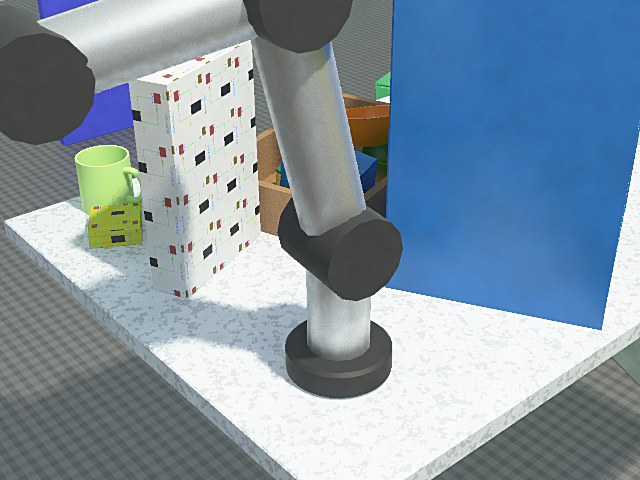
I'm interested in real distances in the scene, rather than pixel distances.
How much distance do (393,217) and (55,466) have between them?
125.2 centimetres

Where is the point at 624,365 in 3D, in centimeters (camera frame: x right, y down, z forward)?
(78.7, 32.4, 230.2)

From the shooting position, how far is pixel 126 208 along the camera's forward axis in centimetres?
131.0

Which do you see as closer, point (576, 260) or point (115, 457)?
point (576, 260)

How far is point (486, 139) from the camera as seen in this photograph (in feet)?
3.340

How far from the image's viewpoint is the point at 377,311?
111.9 cm

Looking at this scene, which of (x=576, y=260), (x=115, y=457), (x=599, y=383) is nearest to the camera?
(x=576, y=260)

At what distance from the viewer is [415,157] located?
3.483ft

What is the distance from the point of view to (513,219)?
105.3 centimetres

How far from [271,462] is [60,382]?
1.505 meters

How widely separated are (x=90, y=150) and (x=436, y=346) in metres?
0.634

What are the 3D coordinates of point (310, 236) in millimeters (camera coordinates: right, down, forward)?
(-10, -4, 904)

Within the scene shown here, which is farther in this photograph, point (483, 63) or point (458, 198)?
point (458, 198)

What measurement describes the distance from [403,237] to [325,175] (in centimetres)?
29.3

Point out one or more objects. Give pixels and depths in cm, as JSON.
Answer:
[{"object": "mug", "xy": [106, 178], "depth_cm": 131.2}]

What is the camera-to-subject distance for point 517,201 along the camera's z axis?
3.412 ft

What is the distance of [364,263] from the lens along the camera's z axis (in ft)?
2.964

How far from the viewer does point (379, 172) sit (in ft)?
4.807
